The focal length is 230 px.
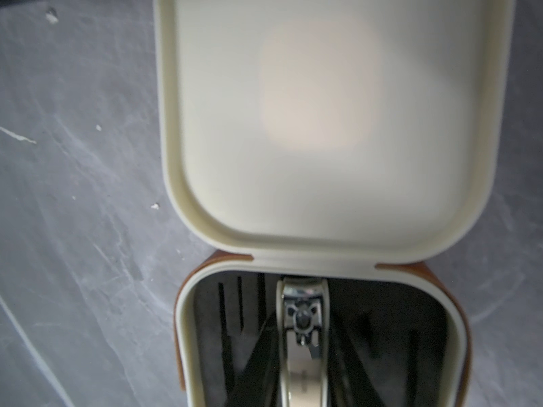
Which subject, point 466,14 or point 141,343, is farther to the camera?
point 141,343

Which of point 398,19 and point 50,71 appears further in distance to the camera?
point 50,71

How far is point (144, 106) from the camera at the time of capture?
0.282 ft

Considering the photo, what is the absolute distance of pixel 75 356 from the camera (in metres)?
0.13

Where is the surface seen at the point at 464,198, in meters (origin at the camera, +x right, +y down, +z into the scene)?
(0.066, -0.001, 0.072)

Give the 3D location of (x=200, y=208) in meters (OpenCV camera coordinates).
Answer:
(-0.027, 0.002, 0.090)

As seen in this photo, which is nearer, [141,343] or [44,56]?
[44,56]

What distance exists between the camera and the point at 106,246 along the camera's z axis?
10.5cm

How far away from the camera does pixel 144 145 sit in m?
0.09

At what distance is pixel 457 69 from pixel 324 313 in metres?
0.08

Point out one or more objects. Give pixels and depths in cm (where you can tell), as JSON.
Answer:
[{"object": "cream case", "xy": [454, 310]}, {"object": "clipper", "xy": [302, 316], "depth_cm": 7.7}]

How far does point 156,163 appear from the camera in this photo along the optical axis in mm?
91

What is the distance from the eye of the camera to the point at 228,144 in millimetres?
82

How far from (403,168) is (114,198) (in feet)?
0.36

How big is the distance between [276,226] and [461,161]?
6.6cm

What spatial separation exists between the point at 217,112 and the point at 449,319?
0.347 feet

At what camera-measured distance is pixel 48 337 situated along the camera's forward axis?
125mm

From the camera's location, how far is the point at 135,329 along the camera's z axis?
0.11 m
